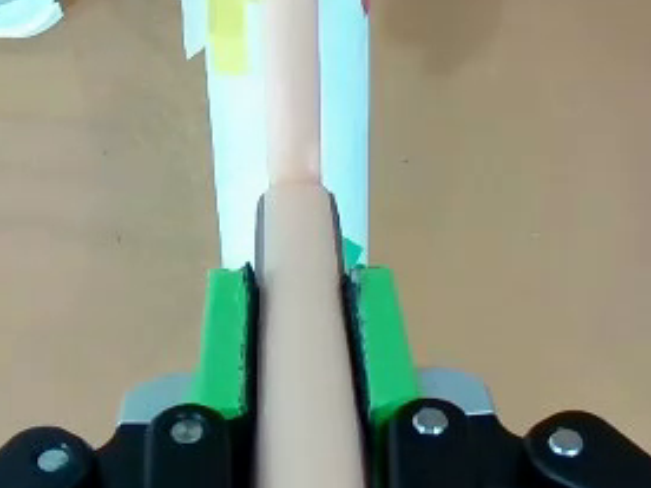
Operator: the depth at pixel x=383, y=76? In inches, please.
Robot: approx. 14.0 in
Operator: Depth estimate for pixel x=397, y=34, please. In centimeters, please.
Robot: approx. 34.6 cm
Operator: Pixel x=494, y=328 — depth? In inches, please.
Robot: approx. 15.9 in
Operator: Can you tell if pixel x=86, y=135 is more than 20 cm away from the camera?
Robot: yes
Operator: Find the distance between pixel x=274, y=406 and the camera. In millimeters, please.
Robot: approx. 126 mm
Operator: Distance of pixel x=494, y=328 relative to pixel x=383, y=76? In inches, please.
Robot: approx. 5.3 in
